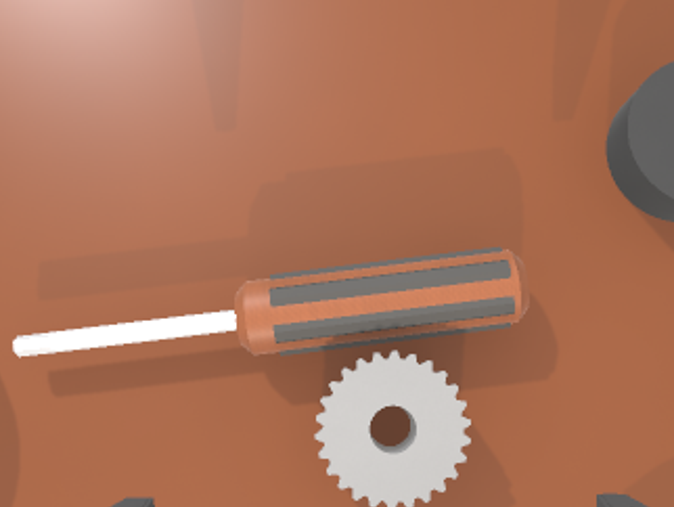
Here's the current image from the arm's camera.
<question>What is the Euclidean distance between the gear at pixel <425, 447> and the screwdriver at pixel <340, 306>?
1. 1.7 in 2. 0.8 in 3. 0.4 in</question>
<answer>1. 1.7 in</answer>
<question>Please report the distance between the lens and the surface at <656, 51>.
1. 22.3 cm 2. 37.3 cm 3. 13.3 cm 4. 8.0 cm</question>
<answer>1. 22.3 cm</answer>
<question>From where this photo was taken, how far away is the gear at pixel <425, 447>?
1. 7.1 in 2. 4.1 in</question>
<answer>1. 7.1 in</answer>
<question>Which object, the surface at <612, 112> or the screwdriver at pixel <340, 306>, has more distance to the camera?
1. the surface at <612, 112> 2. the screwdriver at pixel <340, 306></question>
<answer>1. the surface at <612, 112></answer>
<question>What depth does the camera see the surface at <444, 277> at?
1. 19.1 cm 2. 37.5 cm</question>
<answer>1. 19.1 cm</answer>
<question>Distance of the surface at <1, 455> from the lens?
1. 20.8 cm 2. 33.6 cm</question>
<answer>1. 20.8 cm</answer>
